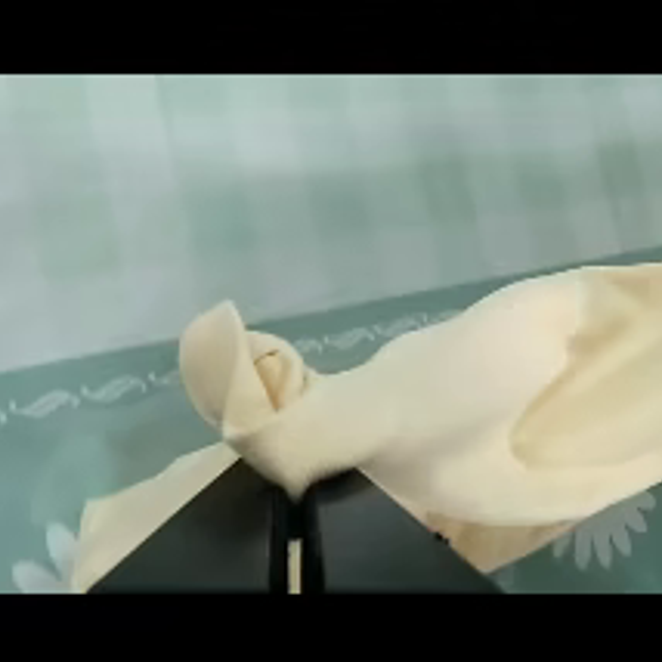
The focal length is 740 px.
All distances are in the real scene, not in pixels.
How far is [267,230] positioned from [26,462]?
0.182 meters

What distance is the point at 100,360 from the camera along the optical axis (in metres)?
0.379

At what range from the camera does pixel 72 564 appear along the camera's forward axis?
0.355 m

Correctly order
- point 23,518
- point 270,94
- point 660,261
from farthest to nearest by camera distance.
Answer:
point 660,261
point 270,94
point 23,518

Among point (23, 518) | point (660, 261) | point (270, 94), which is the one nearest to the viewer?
point (23, 518)

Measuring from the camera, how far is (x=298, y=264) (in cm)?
43.7

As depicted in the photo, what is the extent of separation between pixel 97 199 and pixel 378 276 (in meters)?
0.171

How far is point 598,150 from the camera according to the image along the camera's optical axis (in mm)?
555

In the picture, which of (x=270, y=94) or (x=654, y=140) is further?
(x=654, y=140)

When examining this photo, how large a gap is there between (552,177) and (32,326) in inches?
14.30

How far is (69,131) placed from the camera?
39.1 centimetres

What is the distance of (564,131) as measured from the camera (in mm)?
544

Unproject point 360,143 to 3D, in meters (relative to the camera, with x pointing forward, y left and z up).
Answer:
(0.469, -0.018, 0.117)

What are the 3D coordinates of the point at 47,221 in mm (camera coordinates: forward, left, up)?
(379, 146, 57)

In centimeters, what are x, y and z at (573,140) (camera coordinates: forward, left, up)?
(54.6, -17.5, 13.8)

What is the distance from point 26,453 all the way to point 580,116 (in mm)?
441

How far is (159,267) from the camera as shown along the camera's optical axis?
1.313 ft

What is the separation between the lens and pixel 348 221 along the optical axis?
45.6 centimetres

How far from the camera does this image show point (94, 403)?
37.3cm

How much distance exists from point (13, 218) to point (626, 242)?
0.419m

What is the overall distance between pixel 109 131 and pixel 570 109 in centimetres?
33.3

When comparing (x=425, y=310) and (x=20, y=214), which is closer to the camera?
(x=20, y=214)

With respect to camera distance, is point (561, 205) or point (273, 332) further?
point (561, 205)
